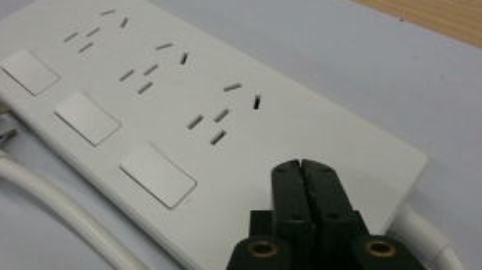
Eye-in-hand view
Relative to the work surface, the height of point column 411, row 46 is 0.0in.
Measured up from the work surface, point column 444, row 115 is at 0.0in.
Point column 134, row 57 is 1.0in above the work surface.
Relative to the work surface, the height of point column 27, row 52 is 1.1in.
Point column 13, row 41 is 1.0in above the work surface.
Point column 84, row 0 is 1.0in above the work surface.
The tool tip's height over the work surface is 1.5in.
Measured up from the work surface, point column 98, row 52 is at 1.0in.
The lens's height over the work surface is 5.5in.
